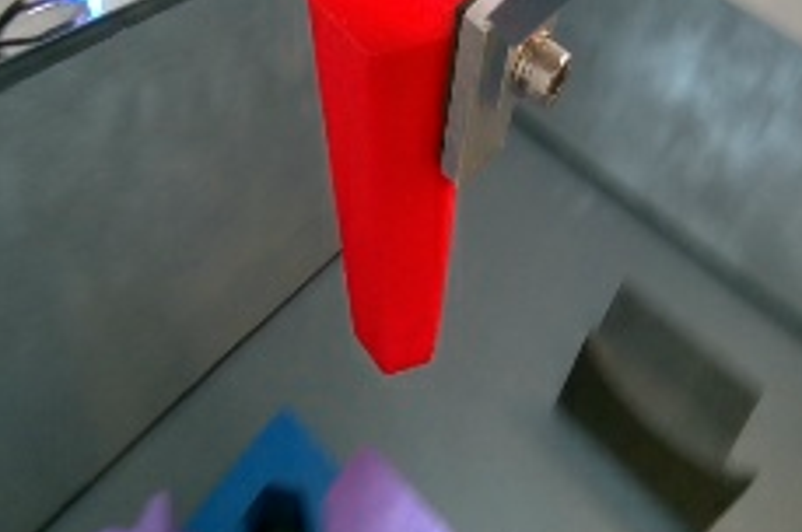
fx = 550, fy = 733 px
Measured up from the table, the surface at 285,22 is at 13.5 centimetres.
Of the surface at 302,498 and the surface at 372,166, the surface at 302,498 is lower.
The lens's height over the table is 38.9 centimetres.
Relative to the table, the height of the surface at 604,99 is 5.3 centimetres.
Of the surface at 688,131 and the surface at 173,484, the surface at 688,131 is higher.
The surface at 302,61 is 11.3 centimetres above the table.
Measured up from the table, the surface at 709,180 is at 4.6 centimetres.
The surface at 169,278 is 5.8 centimetres above the table.
